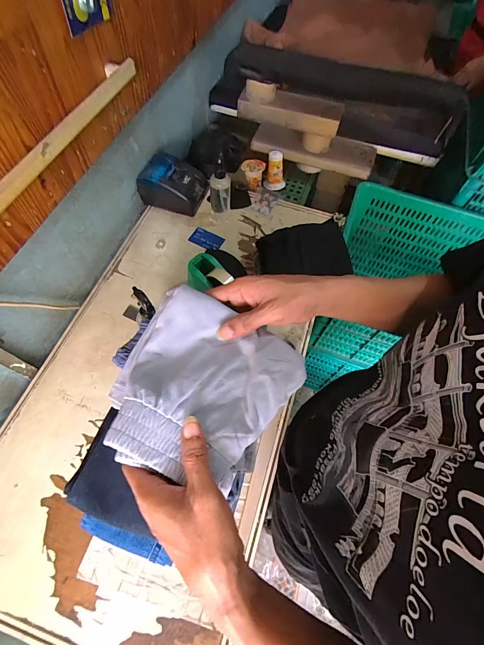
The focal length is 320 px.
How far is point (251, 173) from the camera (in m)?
0.927
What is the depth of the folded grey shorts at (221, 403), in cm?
30.3
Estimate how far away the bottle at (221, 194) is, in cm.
77.3
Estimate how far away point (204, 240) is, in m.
0.819
